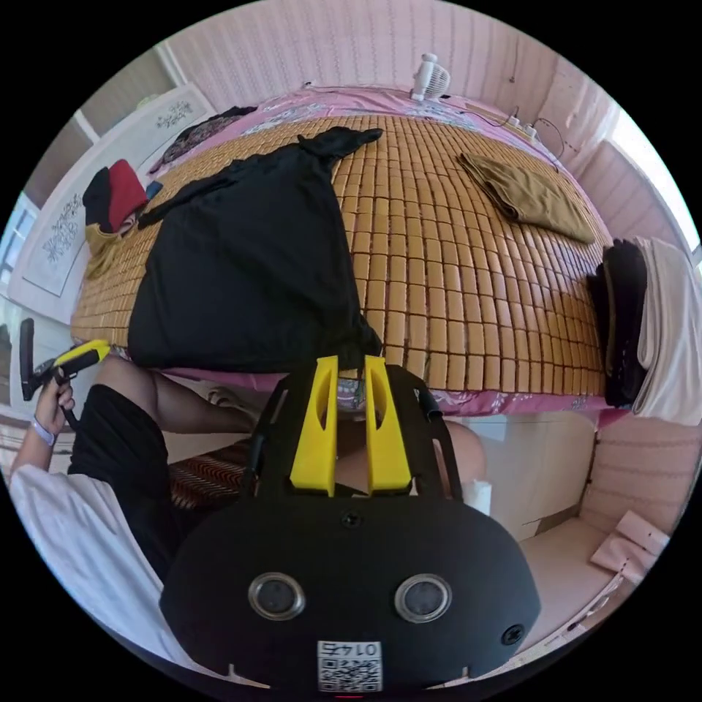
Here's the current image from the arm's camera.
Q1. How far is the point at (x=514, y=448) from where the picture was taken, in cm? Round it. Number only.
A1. 70

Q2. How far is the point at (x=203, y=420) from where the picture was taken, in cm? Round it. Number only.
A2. 51

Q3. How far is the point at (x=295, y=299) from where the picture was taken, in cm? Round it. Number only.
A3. 24

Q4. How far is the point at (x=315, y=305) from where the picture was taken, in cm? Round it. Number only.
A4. 23

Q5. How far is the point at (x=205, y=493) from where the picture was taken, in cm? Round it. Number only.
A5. 26

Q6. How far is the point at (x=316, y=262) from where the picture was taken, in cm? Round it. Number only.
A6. 25

